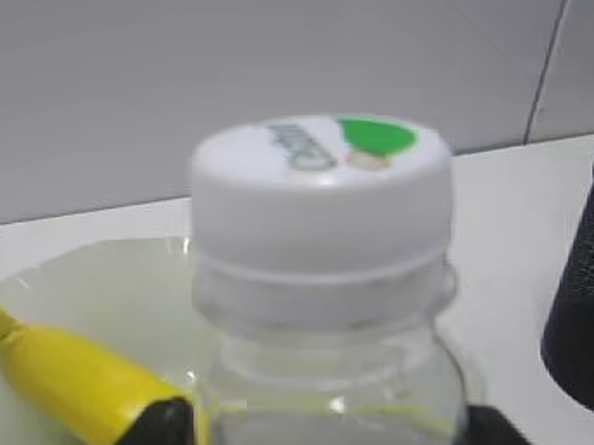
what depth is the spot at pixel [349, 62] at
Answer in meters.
About 0.504 meters.
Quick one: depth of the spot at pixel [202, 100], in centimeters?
About 47.4 centimeters.
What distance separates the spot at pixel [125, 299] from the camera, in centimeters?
About 35.5 centimeters.
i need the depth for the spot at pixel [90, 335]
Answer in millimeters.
About 341 millimeters.
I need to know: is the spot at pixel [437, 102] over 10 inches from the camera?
Yes.
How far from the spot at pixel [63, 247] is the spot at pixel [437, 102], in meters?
About 0.254 meters.
